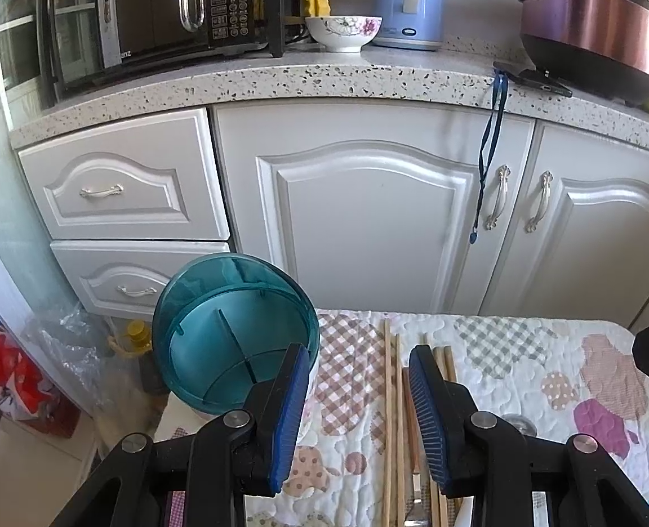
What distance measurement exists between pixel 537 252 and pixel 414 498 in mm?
458

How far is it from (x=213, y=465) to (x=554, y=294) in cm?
69.2

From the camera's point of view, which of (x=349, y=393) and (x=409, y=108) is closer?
(x=349, y=393)

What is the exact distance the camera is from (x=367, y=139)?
0.438m

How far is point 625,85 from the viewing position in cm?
34.5

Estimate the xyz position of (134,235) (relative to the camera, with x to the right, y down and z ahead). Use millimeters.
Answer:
(-347, -53, 564)

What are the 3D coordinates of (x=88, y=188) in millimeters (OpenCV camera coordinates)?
(-425, -134, 506)

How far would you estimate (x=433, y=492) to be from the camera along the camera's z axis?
0.234 m

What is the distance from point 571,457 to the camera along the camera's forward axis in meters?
0.055

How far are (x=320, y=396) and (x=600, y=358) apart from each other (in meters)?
0.345

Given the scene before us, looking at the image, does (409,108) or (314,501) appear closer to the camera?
(314,501)

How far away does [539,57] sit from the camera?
47.9 centimetres

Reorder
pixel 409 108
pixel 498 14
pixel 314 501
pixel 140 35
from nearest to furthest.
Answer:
1. pixel 314 501
2. pixel 409 108
3. pixel 140 35
4. pixel 498 14

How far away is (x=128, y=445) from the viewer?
67mm

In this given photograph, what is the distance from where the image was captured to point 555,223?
47.2 cm

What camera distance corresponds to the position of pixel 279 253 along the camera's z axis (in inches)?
23.03

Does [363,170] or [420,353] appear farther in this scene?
[363,170]

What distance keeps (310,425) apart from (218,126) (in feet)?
1.304

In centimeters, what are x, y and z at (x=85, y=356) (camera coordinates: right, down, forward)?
(-45.1, 16.7, 52.1)

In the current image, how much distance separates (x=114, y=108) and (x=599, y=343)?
752 millimetres

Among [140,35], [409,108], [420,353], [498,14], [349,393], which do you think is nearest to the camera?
[420,353]

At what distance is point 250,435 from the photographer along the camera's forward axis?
0.075 metres

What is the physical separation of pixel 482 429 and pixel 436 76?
39.5 centimetres
